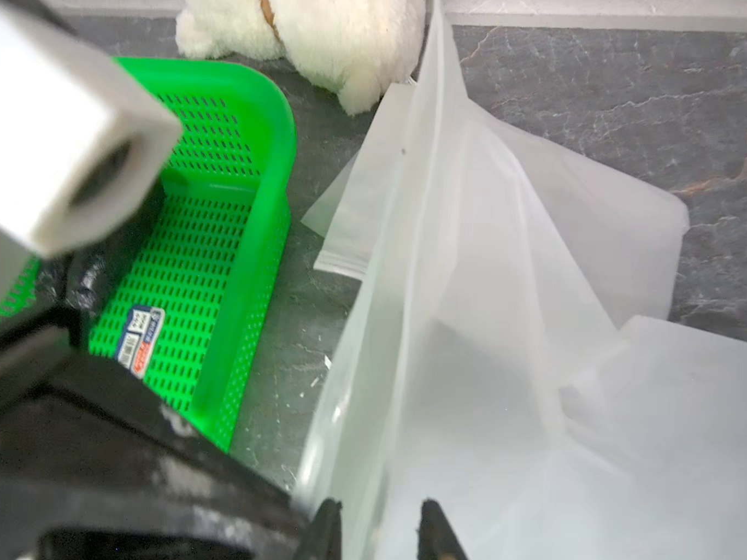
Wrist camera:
Estimate the camera's range to the green basket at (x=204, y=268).
Approx. 309 millimetres
How big is the sideways gap from the hand to the green basket, and which way?
153 millimetres to the left
